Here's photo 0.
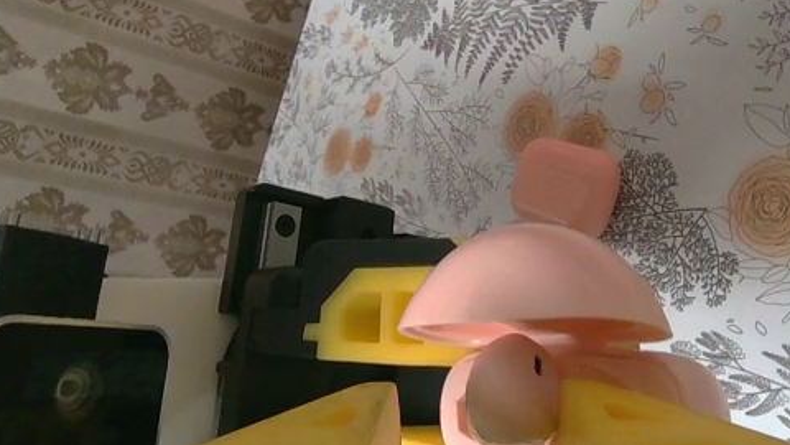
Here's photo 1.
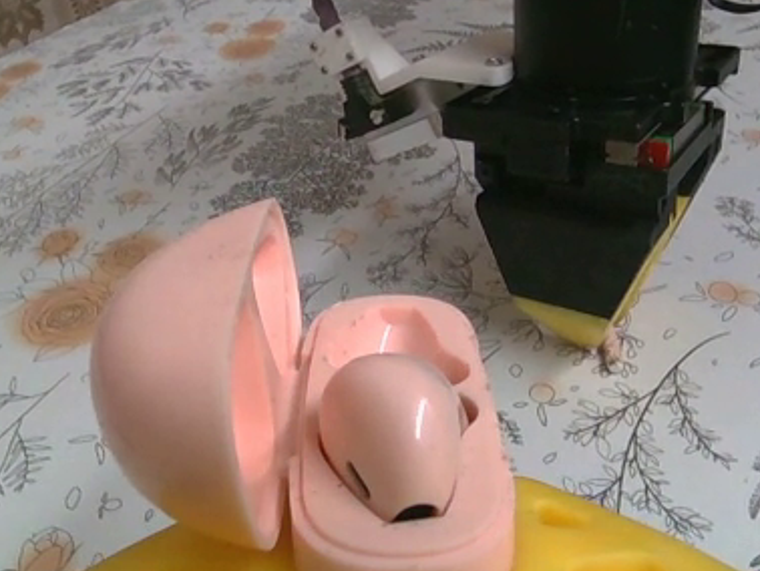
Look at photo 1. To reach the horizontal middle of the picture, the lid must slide right.
